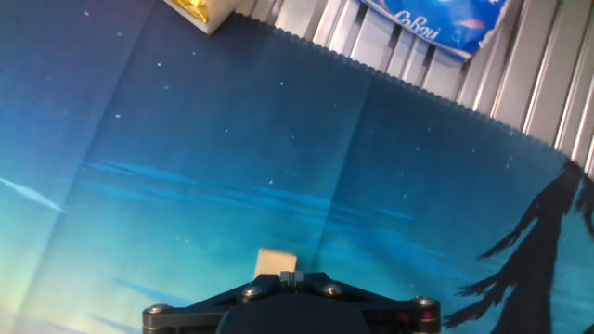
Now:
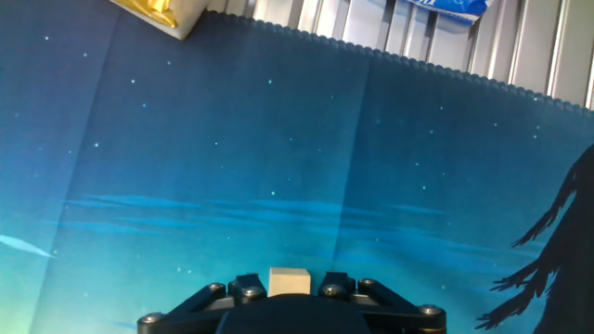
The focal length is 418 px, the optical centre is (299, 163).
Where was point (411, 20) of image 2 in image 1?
[412, 50]
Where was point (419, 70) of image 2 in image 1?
[414, 94]
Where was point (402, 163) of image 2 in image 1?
[388, 172]
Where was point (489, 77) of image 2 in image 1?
[474, 109]
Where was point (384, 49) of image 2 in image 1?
[386, 71]
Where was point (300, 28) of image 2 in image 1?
[314, 41]
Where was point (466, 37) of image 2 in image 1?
[458, 71]
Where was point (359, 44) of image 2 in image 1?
[364, 64]
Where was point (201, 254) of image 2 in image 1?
[199, 228]
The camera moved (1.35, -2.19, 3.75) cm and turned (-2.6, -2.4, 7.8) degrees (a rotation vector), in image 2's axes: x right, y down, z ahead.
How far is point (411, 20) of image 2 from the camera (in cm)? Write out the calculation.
Same point in image 1: (412, 50)
Lens distortion: small
Corrected for the turn = (412, 50) rotated by (2.6, 2.4, -7.8) degrees = (415, 12)
Shift in y = 12 - 20 = -8 px, too small to triangulate
Depth ≈ 37.1 cm
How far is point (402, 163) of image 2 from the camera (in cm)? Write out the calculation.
Same point in image 1: (388, 172)
Lens distortion: small
Corrected for the turn = (388, 172) rotated by (2.6, 2.4, -7.8) degrees = (406, 140)
Shift in y = 140 - 163 = -23 px
Pixels from centre = 140 - 163 = -23 px
Depth = (focal length · move down - pixels from centre · move ahead) / shift = (418 · (-2.19) - (-23) · 3.75) / (-23) = (-915.42 - (-86.25)) / (-23) = -829.17 / (-23) = 36.1 cm
